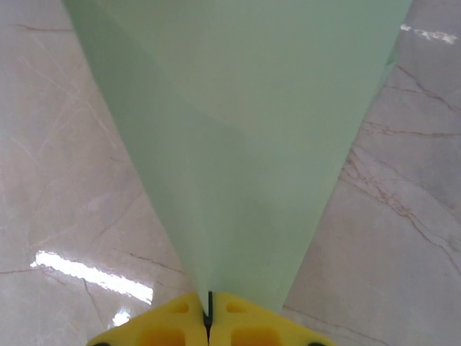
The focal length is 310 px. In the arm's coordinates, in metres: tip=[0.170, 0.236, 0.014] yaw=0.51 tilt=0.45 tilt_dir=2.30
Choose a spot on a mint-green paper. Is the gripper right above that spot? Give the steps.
Mint-green paper: at (238, 99)
Spot straight below the gripper: (211, 299)
Offset right in the image: about 0.009 m
Offset up in the image: about 0.063 m
Image right, in the arm's axes = (cos(yaw), sin(yaw)) = (cos(0.51), sin(0.51)) = (0.873, 0.488)
Image up, in the arm's axes = (-sin(yaw), cos(yaw)) = (-0.488, 0.873)
Move = offset right * image right + offset up * image up = 0.009 * (0.873, 0.488) + 0.063 * (-0.488, 0.873) = (-0.023, 0.059) m
Goal = tip + move = (0.170, 0.236) + (-0.023, 0.059) = (0.147, 0.295) m
Length of the move = sqrt((-0.023)^2 + 0.059^2) = 0.063 m
Lined up (within 0.02 m)? 0.063 >= 0.02, so no
